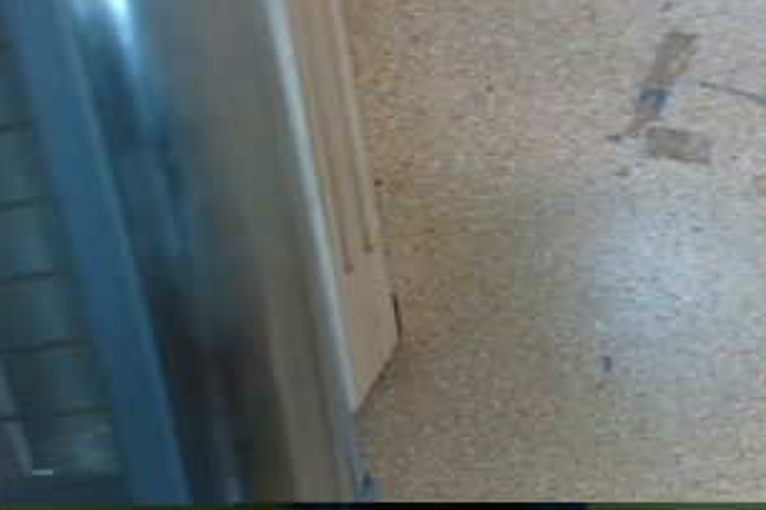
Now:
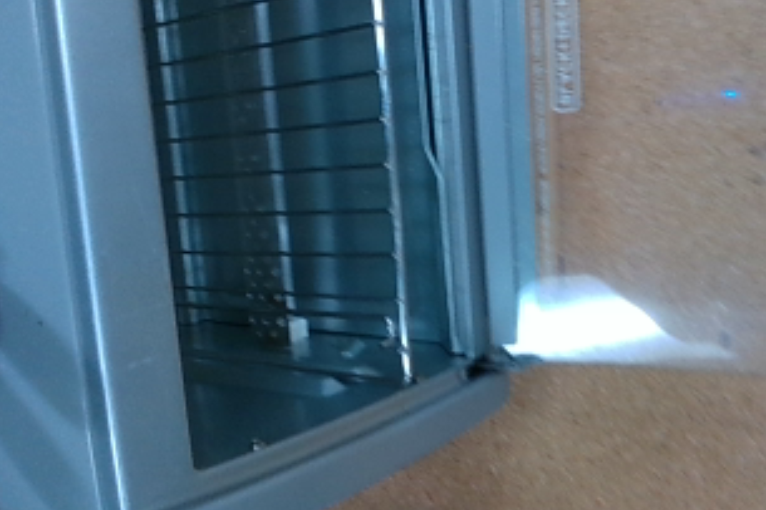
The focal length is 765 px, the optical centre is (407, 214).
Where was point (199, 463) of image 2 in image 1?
out of view
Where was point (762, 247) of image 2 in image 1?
[635, 248]
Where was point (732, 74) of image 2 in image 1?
[577, 45]
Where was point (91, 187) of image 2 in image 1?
out of view
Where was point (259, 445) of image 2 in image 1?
out of view
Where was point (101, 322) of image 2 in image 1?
out of view
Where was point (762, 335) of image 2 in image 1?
[646, 349]
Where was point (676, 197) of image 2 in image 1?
[528, 203]
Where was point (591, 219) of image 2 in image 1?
[426, 244]
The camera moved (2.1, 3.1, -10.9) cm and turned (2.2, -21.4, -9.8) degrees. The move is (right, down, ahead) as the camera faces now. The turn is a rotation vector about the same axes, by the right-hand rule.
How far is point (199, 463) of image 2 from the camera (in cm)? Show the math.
Same point in image 1: out of view, so can't triangulate
Estimated depth ~ 25.3 cm
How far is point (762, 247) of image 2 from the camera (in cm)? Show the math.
Same point in image 1: (635, 248)
Lens distortion: small
Corrected for the turn = (635, 248) rotated by (-2.2, 21.4, 9.8) degrees = (990, 363)
Disparity in x = 990 - 762 = 228 px
Pixels from centre = 990 - 407 = 583 px
Depth = (focal length * move right - pixels from centre * move ahead) / disparity = (765 * 2.1 - 583 * (-10.9)) / 228 = (1606.5 - (-6354.7)) / 228 = 7961.2 / 228 = 34.9 cm
